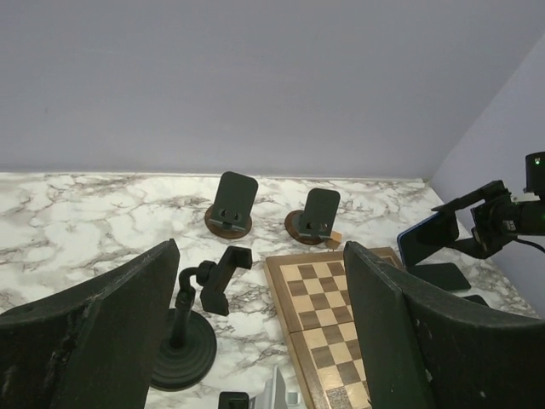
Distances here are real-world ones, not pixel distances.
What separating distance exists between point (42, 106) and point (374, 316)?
2.091 ft

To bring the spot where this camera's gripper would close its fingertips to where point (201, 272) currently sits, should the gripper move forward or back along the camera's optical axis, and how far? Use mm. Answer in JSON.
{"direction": "forward", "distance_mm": 176}

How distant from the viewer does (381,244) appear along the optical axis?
2.432 feet

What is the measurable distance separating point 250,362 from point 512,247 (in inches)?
27.42

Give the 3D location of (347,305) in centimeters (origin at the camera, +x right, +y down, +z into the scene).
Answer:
(12.3, 16.5, 56.8)

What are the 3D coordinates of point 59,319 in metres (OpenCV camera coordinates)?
(-0.044, 0.023, 0.068)

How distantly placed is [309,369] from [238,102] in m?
0.484

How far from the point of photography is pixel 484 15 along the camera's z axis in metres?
0.665

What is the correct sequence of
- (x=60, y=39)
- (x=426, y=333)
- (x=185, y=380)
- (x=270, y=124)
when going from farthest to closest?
(x=270, y=124)
(x=60, y=39)
(x=185, y=380)
(x=426, y=333)

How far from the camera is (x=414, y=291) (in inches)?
3.48

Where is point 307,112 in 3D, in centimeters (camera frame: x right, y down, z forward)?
(7.1, -20.4, 71.3)

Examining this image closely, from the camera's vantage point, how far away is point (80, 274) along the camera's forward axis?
0.500m

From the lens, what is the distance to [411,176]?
38.83 inches

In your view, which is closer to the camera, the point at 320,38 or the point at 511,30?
the point at 320,38

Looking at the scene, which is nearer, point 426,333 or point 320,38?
point 426,333

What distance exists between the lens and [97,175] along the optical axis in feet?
2.131

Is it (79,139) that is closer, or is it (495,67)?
(79,139)

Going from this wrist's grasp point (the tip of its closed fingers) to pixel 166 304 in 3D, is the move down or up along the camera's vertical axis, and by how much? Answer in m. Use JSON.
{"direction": "down", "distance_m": 0.020}

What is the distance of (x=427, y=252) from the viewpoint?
64.9 centimetres

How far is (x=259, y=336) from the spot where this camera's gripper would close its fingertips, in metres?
0.405

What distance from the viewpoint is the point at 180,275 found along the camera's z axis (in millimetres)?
343

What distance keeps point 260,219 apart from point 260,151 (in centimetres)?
16.2

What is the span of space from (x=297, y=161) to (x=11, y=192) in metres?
0.567

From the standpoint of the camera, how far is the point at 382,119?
79.0 cm

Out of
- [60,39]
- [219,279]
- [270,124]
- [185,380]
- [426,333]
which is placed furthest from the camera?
[270,124]

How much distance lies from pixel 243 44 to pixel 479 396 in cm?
60.7

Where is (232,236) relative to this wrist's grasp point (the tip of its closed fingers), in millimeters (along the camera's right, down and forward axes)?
(-73, 34, 482)
